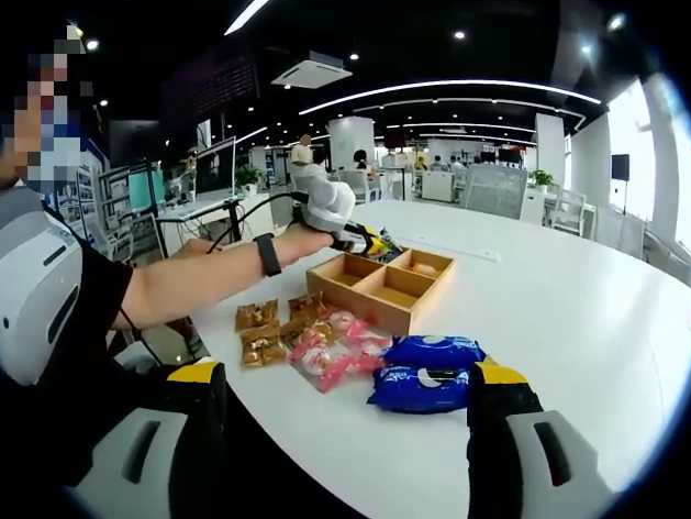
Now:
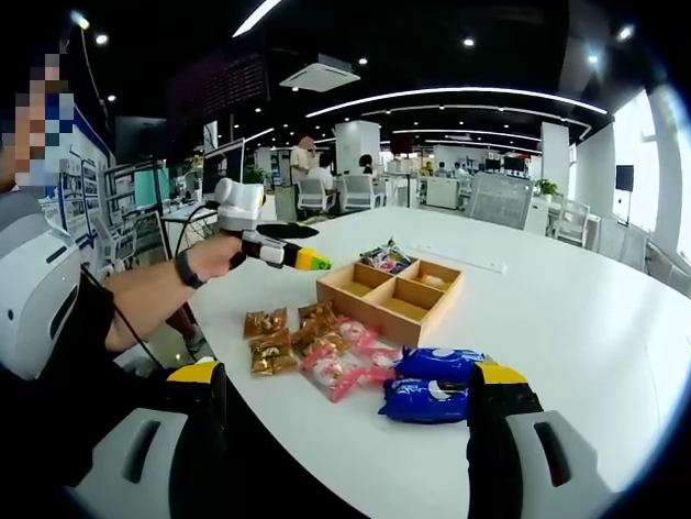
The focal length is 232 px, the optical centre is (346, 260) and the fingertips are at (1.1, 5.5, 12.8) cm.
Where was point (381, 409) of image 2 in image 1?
[370, 398]
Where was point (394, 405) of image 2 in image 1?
[383, 393]
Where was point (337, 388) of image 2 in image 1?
[326, 378]
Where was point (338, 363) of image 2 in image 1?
[326, 352]
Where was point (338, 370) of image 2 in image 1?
[327, 359]
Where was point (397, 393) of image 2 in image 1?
[385, 380]
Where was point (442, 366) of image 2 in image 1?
[432, 353]
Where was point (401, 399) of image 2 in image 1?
[390, 387]
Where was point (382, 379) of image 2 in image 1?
[371, 368]
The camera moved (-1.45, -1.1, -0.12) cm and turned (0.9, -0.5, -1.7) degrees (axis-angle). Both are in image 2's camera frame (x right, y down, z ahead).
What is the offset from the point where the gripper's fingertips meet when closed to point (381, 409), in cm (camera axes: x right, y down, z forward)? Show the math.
Same point in image 1: (370, 398)
Lens distortion: too large to triangulate
Depth ≈ 19.2 cm
Right of the camera ≈ 3.4 cm
Down from the camera ≈ 14.7 cm
Offset = (right, down, depth) - fingertips = (3.4, 14.7, 19.2) - (1.1, 5.5, 12.8) = (2.3, 9.2, 6.4) cm
Is that point where the fingertips would close? no
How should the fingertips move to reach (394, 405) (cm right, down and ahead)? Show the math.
Same point in image 1: (383, 393)
Lens distortion: too large to triangulate
Depth ≈ 18.8 cm
Right of the camera ≈ 4.6 cm
Down from the camera ≈ 13.9 cm
Offset = (right, down, depth) - fingertips = (4.6, 13.9, 18.8) - (1.1, 5.5, 12.8) = (3.5, 8.4, 6.0) cm
Is that point where the fingertips would close? no
